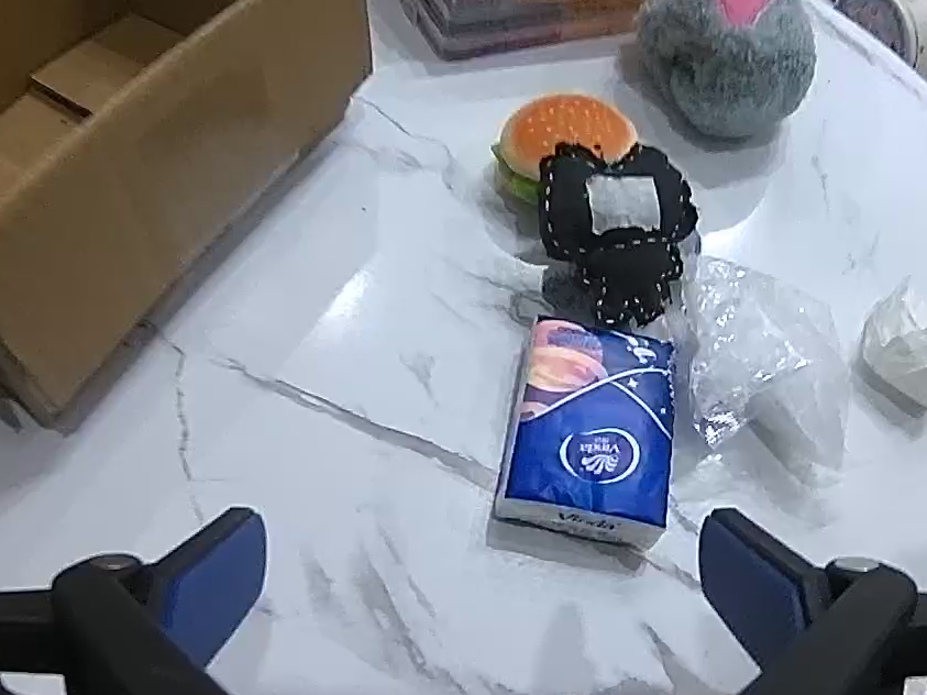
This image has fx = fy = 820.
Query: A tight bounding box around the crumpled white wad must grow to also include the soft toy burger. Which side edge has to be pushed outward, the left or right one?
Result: left
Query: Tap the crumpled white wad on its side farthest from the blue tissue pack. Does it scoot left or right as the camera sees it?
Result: left
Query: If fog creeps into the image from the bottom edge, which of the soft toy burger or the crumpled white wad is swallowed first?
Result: the crumpled white wad
